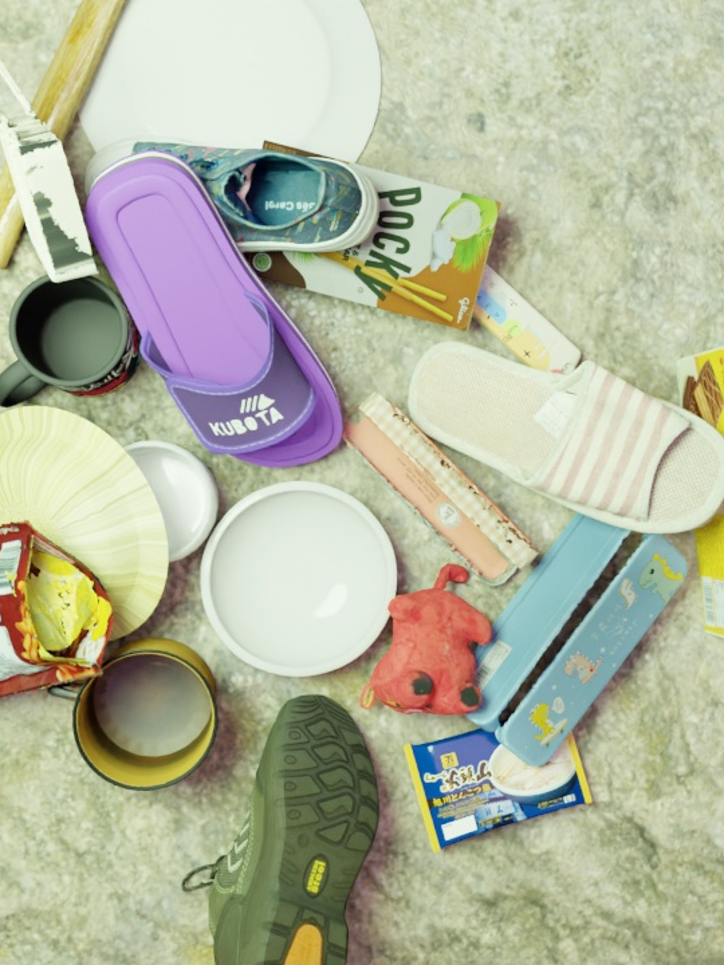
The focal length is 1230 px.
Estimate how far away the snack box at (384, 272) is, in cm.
95.4
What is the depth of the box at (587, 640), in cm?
98.2
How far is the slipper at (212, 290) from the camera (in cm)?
87.2
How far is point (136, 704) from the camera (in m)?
0.871
